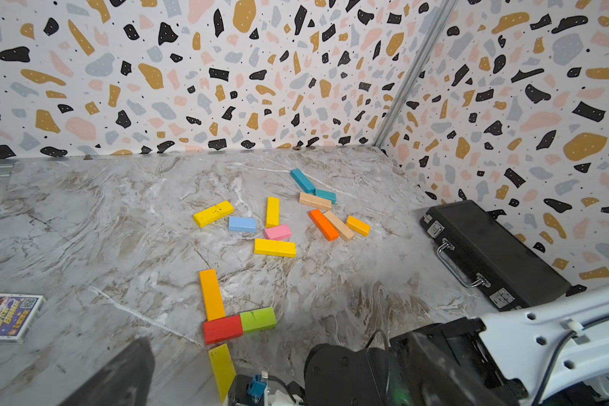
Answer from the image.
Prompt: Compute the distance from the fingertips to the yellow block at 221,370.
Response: About 34.0 centimetres

